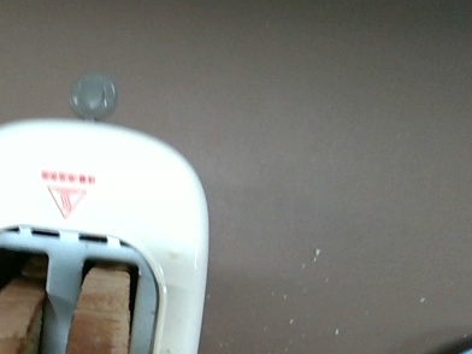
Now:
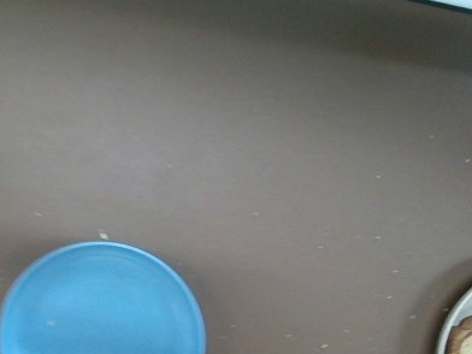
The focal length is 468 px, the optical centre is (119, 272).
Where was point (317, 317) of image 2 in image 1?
out of view
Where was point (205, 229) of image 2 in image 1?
out of view
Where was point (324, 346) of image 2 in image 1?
out of view
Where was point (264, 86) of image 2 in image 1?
out of view
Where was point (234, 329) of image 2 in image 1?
out of view
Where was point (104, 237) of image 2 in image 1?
out of view
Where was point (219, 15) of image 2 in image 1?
out of view
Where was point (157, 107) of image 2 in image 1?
out of view
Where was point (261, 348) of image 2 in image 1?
out of view
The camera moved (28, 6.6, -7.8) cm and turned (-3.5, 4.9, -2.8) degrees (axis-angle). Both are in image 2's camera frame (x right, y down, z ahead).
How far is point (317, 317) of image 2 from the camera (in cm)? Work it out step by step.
In image 1: out of view, so can't triangulate
Depth by eye ≈ 47.5 cm
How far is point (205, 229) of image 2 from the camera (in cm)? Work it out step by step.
In image 1: out of view, so can't triangulate
Depth by eye ≈ 45.9 cm
